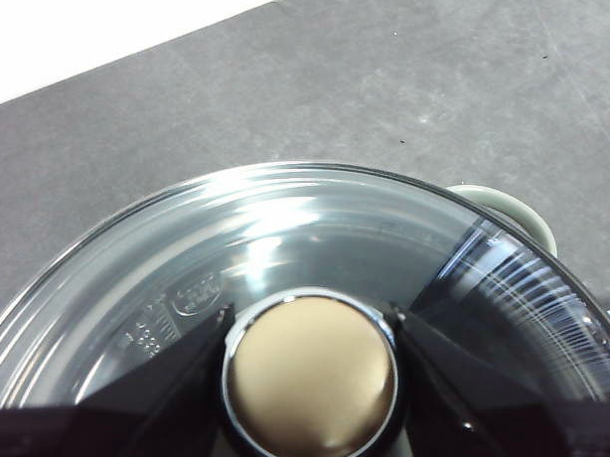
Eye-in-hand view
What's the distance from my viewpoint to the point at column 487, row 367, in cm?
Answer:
9.2 cm
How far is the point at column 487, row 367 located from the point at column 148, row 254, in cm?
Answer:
11.8 cm
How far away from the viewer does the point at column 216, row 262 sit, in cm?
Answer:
16.6 cm
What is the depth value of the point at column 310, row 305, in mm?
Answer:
105 mm
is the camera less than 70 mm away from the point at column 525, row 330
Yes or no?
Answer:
no
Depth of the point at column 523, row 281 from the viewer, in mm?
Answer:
153 mm
